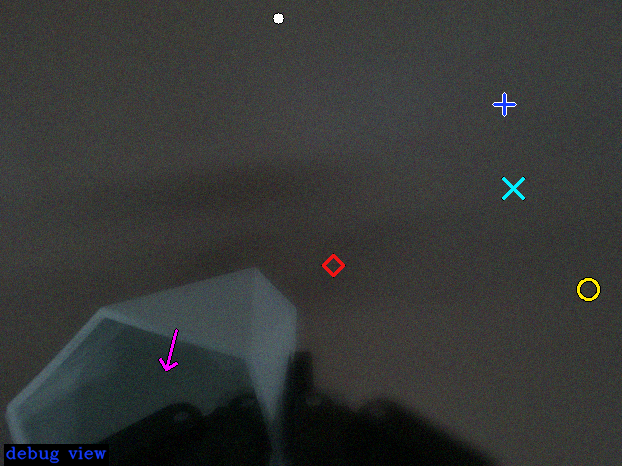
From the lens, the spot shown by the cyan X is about 11 in away.
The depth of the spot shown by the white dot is 10 in.
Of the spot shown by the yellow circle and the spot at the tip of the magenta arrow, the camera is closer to the spot at the tip of the magenta arrow.
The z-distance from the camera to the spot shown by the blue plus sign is 10 in.
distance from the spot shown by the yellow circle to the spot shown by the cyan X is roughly 4 in
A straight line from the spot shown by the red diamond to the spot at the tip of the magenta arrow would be 6 in long.
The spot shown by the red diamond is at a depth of 11 in.
